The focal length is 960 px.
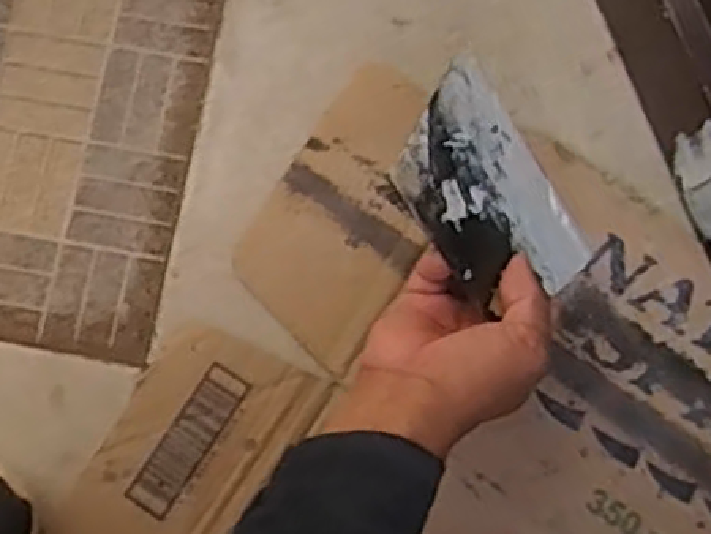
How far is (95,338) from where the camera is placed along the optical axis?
23.36 inches

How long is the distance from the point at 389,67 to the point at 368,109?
1.31 inches

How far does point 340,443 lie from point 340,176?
0.207 meters

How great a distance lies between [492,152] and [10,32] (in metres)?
0.335

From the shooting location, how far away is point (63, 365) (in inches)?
23.21

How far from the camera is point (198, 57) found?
0.630m

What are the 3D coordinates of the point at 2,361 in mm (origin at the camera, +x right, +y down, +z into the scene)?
(-220, 58, 592)

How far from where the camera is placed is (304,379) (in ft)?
1.906

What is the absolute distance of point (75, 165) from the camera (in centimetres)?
61.3

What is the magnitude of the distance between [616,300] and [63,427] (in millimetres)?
349

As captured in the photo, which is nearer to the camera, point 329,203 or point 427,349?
point 427,349

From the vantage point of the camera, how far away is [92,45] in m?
0.631

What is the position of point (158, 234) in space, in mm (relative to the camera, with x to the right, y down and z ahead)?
(-124, -20, 605)

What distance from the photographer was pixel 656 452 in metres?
0.587

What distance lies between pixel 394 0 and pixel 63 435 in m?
0.350

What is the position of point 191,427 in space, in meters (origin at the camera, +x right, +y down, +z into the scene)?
(-0.098, 0.096, 0.577)

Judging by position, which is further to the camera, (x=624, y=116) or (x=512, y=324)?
(x=624, y=116)

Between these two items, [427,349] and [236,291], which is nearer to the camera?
[427,349]

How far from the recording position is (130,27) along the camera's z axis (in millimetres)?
634

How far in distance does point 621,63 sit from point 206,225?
292 millimetres

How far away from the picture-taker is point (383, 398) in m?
0.463
